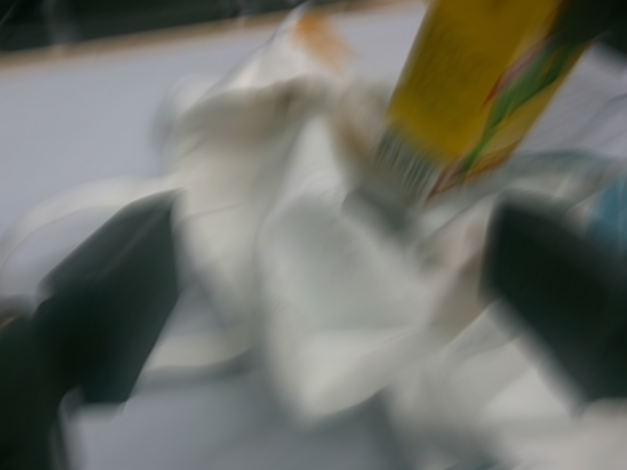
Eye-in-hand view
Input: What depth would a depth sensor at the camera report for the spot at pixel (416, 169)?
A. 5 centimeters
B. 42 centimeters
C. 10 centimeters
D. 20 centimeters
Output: D
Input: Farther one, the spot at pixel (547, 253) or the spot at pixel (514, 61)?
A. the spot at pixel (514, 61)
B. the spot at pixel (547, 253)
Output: A
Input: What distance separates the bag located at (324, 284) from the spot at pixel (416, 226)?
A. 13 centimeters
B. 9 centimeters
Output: A
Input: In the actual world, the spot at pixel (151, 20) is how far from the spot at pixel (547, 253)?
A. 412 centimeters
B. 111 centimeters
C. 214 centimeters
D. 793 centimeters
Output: C
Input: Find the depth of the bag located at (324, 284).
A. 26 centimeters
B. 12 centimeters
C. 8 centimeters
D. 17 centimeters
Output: D
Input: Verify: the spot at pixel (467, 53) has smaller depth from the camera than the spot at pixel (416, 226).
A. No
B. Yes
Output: B
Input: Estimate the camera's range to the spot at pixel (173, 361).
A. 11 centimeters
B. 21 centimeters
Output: B
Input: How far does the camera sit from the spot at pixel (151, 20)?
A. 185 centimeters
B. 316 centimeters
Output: A
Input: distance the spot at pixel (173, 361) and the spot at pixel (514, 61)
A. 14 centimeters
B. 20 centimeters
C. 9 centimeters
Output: B
